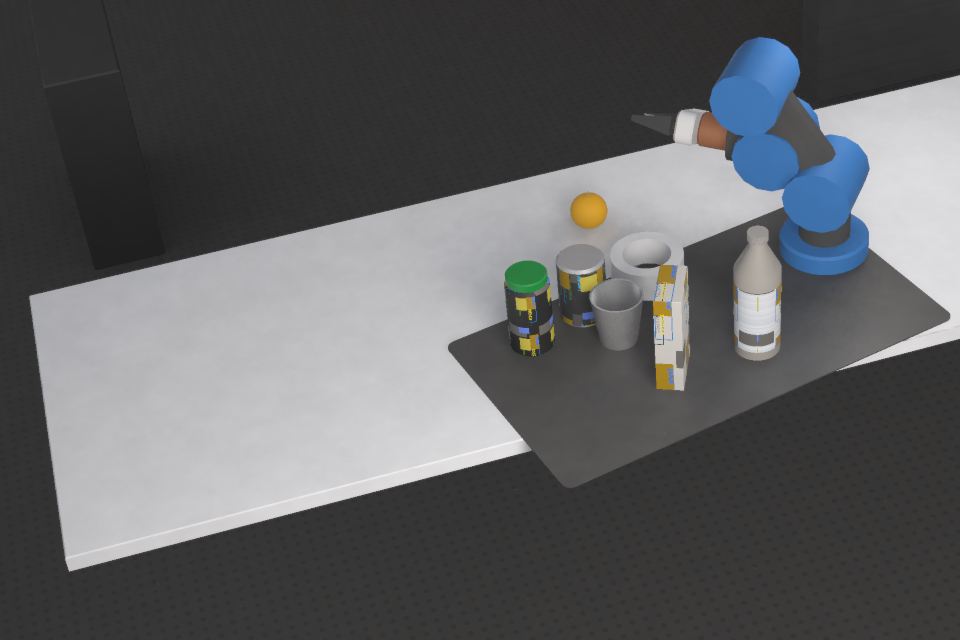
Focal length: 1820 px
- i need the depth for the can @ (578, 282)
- Approx. 271 cm.
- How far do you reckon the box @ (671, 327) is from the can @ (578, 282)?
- Approx. 20 cm.
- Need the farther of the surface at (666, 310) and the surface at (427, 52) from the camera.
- The surface at (427, 52).
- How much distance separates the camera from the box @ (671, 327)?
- Approx. 257 cm.
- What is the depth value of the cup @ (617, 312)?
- Approx. 266 cm.
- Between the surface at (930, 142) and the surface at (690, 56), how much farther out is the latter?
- Approx. 156 cm.
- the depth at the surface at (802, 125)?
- Approx. 272 cm.
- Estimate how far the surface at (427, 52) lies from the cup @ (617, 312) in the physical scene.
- Approx. 224 cm.
